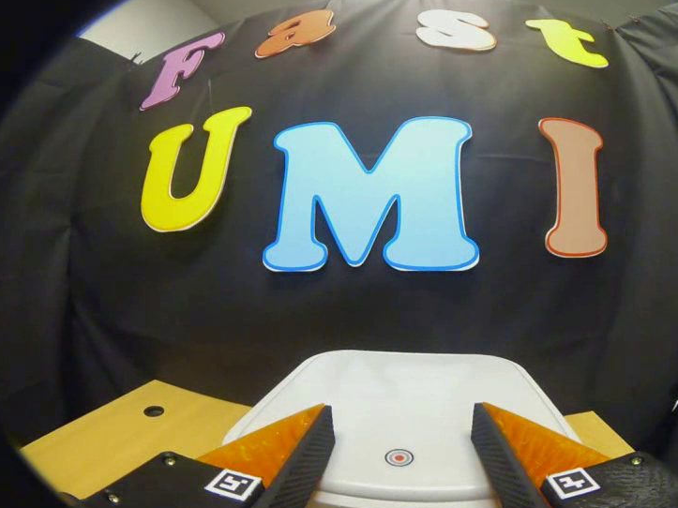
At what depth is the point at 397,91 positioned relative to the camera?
0.499 metres

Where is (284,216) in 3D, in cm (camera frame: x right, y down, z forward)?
(-9.7, -7.6, 51.8)

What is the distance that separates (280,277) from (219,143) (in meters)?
0.371

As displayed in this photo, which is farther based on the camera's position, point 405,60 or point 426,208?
point 405,60

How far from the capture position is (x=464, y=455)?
0.108 m

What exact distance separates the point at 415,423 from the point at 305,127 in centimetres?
56.2

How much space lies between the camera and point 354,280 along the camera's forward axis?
490 mm

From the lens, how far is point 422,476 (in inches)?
3.81

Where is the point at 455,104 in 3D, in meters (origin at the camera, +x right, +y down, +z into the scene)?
(0.197, -0.327, 0.467)

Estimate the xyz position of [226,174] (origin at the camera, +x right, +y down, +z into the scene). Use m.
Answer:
(-0.242, -0.189, 0.580)

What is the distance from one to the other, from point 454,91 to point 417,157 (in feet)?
0.652

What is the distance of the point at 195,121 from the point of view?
2.032 feet

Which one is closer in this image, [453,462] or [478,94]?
[453,462]

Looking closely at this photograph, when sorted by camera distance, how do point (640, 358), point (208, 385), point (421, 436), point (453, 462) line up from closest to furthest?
point (453, 462) < point (421, 436) < point (640, 358) < point (208, 385)

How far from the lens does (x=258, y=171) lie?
55.9cm

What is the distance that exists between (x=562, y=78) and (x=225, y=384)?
1104mm

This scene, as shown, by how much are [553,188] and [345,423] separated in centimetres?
52.2

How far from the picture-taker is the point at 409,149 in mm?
468

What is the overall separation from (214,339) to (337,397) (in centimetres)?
48.8

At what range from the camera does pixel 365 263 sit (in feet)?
1.579

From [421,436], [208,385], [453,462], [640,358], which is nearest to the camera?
[453,462]

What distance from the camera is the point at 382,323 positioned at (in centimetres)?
49.1

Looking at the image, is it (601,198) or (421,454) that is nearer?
(421,454)
